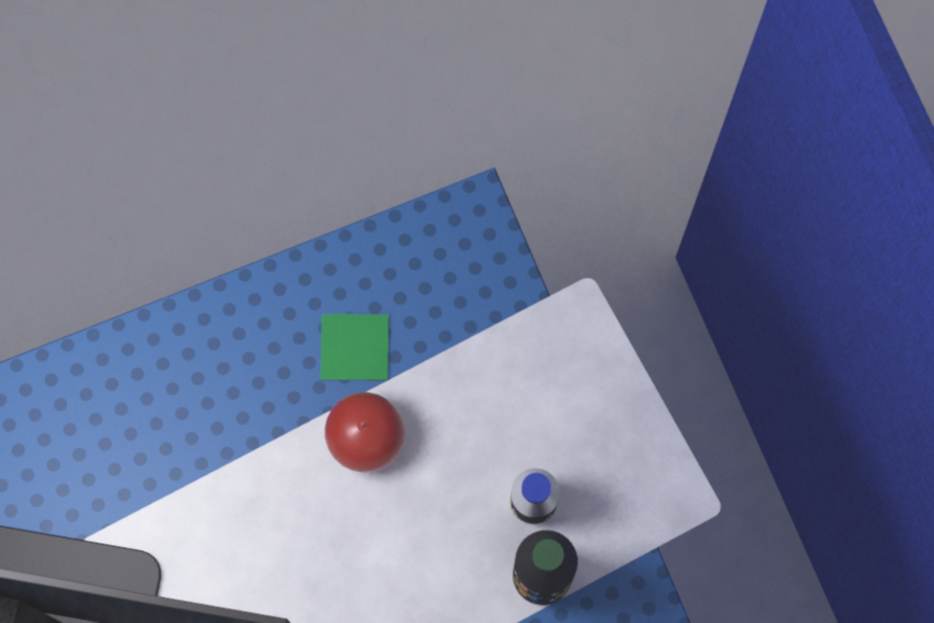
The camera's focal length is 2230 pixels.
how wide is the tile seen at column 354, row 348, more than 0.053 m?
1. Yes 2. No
1
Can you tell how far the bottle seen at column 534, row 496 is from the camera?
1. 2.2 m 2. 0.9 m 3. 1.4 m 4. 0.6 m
1
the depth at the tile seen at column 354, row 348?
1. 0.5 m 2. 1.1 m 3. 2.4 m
3
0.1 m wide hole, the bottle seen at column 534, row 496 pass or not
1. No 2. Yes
2
